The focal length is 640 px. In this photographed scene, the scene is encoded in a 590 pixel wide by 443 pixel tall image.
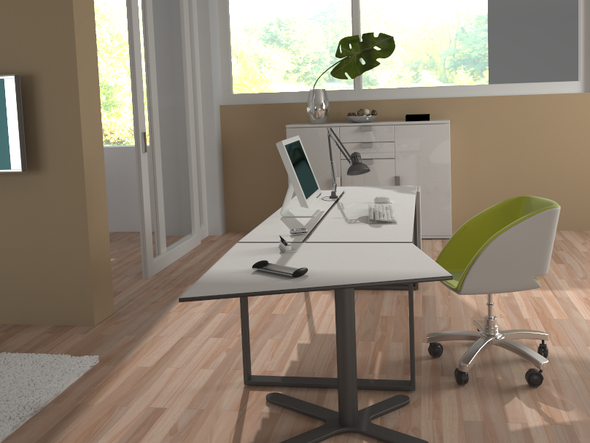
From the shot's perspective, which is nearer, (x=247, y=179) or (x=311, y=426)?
(x=311, y=426)

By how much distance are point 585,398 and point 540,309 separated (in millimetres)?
1165

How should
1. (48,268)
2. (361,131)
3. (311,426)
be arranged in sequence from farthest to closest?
(361,131) → (48,268) → (311,426)

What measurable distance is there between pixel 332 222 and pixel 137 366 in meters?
1.24

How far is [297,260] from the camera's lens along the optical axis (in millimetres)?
2614

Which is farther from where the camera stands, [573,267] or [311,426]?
[573,267]

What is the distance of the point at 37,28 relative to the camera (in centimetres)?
378

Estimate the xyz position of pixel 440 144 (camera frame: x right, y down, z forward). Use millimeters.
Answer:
(1329, -695, 5757)

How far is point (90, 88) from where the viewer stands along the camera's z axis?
155 inches

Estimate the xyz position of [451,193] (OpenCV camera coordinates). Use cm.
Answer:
(143, -26, 583)

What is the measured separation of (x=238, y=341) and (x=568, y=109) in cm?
395

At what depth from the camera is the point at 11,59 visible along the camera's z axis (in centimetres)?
385

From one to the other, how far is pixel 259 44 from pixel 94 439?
14.9ft

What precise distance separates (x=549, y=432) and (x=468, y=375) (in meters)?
0.57

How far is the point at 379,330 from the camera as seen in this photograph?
148 inches

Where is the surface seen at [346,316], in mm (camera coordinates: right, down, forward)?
(205, 374, 2604)

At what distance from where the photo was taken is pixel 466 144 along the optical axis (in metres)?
6.08

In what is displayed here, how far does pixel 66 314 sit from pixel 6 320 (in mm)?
410

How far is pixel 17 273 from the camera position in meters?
4.12

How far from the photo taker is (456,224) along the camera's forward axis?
624cm

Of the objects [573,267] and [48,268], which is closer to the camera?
[48,268]

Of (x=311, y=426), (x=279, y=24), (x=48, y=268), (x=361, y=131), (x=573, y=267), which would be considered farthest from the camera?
(x=279, y=24)

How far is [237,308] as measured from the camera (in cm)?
428
